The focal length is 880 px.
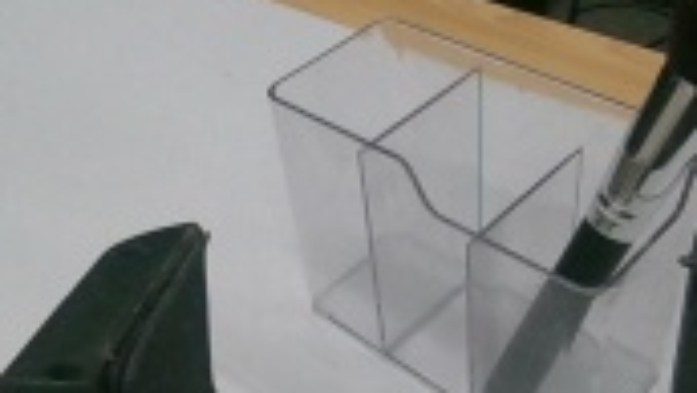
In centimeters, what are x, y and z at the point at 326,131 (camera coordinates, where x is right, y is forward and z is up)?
(-0.7, 27.5, 2.0)

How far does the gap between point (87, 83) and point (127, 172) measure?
9.4 cm

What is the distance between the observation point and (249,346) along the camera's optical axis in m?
0.341

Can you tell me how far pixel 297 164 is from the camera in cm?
29.9

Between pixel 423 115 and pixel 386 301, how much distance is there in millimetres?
66

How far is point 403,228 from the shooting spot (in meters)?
0.272

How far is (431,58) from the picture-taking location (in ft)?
1.016

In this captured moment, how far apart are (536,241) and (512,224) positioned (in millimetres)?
18

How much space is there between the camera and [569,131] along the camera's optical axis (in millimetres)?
284

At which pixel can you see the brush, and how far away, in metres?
(650, 180), 0.245 metres

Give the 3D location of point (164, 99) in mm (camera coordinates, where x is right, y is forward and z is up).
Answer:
(-99, 485, 52)

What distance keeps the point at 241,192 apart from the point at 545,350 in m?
0.201

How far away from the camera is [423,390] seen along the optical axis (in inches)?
12.41

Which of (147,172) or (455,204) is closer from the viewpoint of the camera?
(455,204)

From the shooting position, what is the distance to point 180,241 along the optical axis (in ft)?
0.318

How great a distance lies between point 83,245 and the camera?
1.306 ft

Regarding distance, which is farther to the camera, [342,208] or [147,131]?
[147,131]

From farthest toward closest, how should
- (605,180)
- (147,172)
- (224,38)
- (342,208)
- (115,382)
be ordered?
1. (224,38)
2. (147,172)
3. (342,208)
4. (605,180)
5. (115,382)
